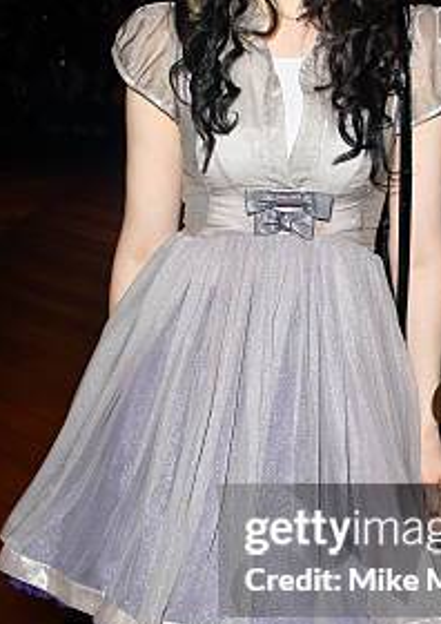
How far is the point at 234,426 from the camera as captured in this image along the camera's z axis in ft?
5.76

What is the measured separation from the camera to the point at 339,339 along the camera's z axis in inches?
70.2

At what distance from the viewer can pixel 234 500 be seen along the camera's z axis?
1.72 m

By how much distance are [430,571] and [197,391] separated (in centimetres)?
41

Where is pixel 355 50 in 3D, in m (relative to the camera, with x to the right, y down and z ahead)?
(0.19, -0.38, 1.82)

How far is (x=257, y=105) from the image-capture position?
5.96 feet

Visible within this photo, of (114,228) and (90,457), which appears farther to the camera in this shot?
(114,228)

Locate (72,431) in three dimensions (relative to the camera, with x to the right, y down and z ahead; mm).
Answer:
(-219, 177, 1898)

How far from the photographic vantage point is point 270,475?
1730mm

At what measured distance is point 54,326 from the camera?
5481 millimetres

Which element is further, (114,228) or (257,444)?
(114,228)

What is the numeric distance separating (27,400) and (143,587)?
9.19 ft

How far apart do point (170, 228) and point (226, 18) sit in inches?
12.7

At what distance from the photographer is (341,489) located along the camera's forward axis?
5.75 ft

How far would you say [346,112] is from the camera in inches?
70.7

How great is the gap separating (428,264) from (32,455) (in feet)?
7.51

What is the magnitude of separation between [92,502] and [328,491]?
346 millimetres

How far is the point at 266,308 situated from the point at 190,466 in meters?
0.25

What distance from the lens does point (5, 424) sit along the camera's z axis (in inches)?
165

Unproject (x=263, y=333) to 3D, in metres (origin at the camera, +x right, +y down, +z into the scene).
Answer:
(0.06, 0.03, 1.78)
